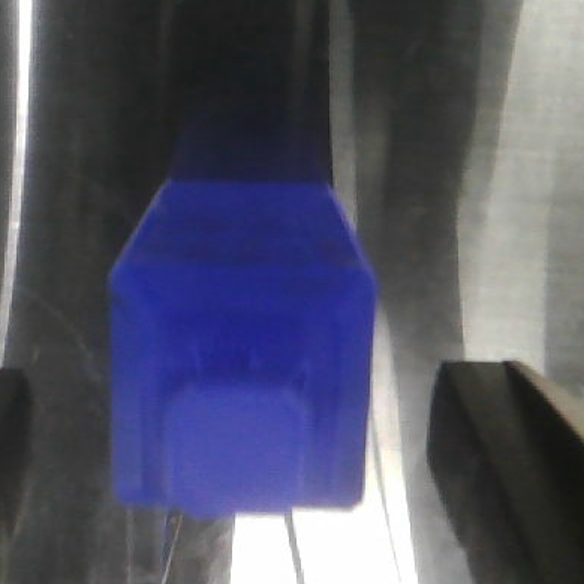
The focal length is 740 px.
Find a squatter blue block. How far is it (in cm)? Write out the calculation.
Location: (243, 283)
Edge pixels: (113, 338), (368, 356)
Size in pixels = √((368 - 113)² + (356 - 338)²) = 256 px
Real size ≈ 3.9 cm
Depth = focal length × real size / size in pixels = 740 × 3.9 / 256 = 11.3 cm
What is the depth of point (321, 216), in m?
0.146
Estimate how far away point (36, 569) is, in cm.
20.9
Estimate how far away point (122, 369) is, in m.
0.114
